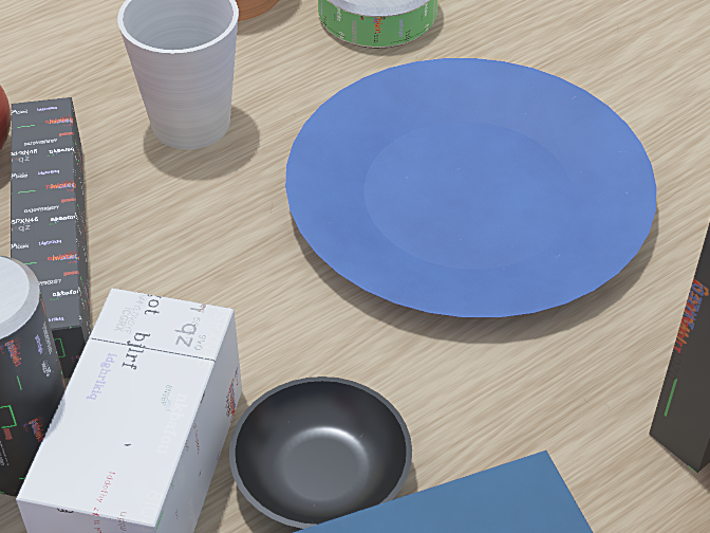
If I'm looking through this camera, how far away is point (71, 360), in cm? The camera is 72.4 centimetres from point (71, 360).
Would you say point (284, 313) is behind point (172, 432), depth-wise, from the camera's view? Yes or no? yes
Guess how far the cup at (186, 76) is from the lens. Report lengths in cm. I'd say 80.5 centimetres.
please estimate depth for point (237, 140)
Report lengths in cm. Roughly 86.6 centimetres.
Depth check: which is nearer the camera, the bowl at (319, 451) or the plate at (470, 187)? That would be the bowl.
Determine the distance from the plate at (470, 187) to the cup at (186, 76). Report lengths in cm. Straight line: 18.8 centimetres.
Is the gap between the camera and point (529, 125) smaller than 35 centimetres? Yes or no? no
